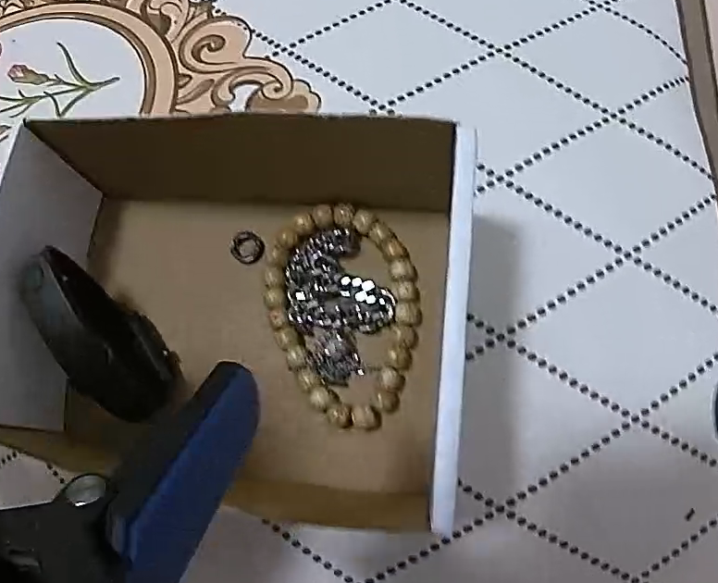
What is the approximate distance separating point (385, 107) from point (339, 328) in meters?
0.103

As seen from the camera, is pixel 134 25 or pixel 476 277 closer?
pixel 476 277

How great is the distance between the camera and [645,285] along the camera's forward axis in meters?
0.214

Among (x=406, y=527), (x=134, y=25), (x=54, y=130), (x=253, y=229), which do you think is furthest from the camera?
(x=134, y=25)

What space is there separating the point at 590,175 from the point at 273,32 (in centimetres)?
17.3

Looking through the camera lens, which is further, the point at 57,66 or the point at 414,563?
the point at 57,66

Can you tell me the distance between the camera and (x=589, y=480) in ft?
0.658

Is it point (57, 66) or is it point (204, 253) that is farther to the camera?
point (57, 66)

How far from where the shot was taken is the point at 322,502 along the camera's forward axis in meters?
0.179

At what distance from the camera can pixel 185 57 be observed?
276mm

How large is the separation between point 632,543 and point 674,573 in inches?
0.94

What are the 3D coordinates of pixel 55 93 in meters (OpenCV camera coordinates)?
(-0.183, -0.104, 0.286)

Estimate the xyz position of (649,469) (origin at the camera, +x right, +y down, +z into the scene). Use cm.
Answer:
(10.9, 7.4, 19.7)

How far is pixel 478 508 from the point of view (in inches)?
8.10

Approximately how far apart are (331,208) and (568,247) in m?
0.098

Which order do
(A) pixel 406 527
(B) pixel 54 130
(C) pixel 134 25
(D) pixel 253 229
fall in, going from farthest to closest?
(C) pixel 134 25 > (D) pixel 253 229 > (B) pixel 54 130 > (A) pixel 406 527

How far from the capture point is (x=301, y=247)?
23.4 centimetres

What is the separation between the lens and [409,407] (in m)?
0.216

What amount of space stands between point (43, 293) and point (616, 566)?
0.781 ft

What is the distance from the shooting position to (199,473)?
93 millimetres

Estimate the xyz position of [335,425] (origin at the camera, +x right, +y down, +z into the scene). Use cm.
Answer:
(-1.0, 5.1, 21.8)

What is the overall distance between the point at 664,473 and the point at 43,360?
259 mm

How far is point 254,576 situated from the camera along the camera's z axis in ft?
0.695
